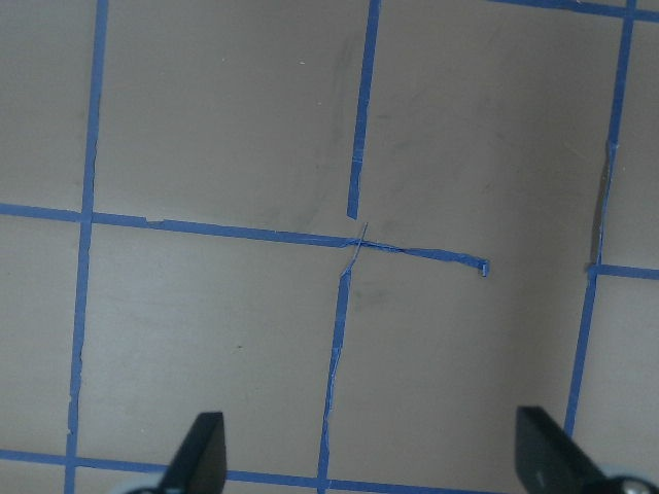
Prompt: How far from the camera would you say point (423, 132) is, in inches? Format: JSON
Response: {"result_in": 17.5}

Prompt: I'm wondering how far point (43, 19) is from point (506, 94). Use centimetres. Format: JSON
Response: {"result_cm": 42.6}

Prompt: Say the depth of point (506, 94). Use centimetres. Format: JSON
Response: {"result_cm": 44.4}

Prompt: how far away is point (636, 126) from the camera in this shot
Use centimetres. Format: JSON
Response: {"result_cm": 44.9}

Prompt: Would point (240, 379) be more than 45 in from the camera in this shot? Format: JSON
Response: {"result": false}

